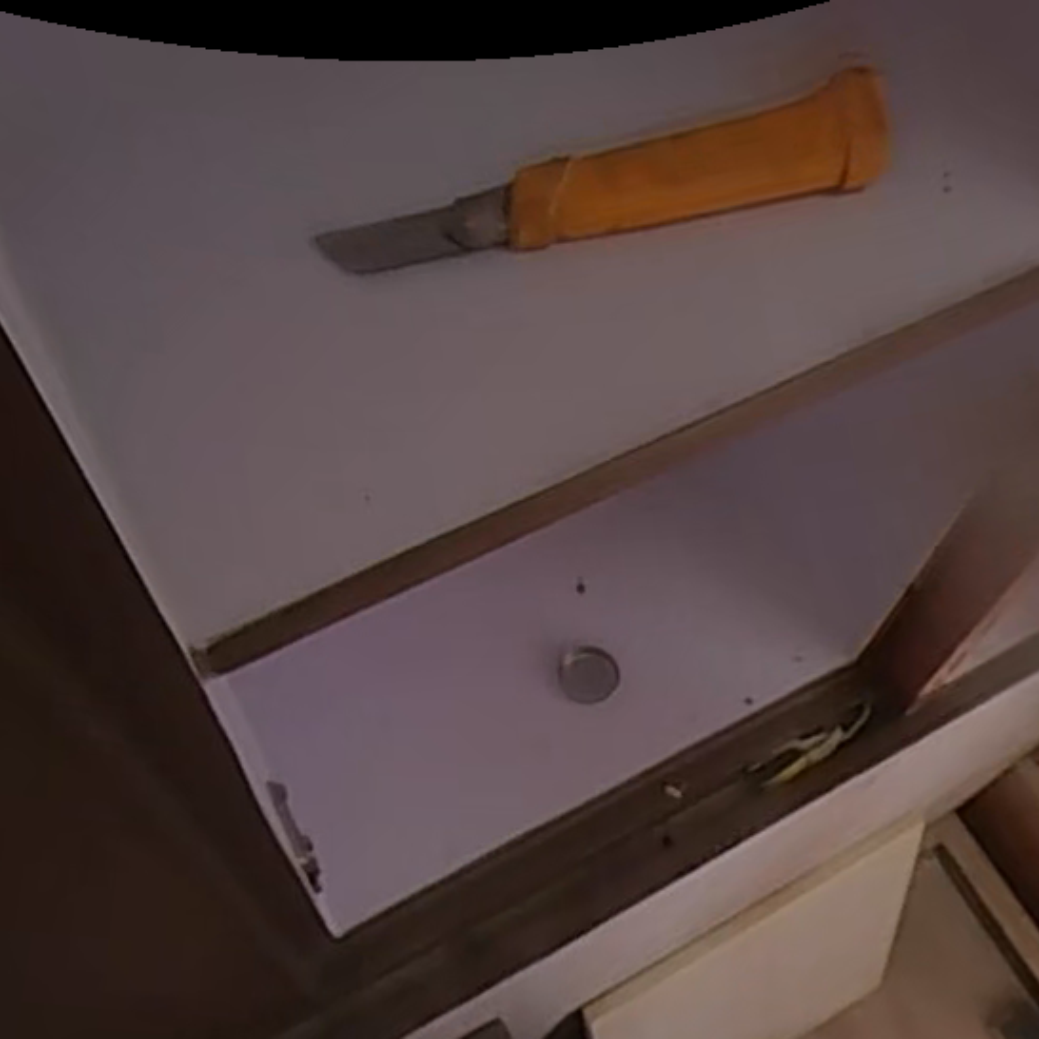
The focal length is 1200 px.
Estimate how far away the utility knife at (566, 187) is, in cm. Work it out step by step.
Opposite edges: (344, 272), (886, 106)
True size parallel to the image plane ≈ 17.6 cm
Size in pixels = sqrt((886 - 344)^2 + (272 - 106)^2) = 567 px
Depth = focal length * true size / size in pixels = 1200 * 17.6 / 567 = 37.2 cm
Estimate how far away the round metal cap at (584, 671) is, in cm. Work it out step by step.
Opposite edges: (556, 674), (621, 674)
True size parallel to the image plane ≈ 3.7 cm
Size in pixels = 621 - 556 = 65 px
Depth = focal length * true size / size in pixels = 1200 * 3.7 / 65 = 68.3 cm
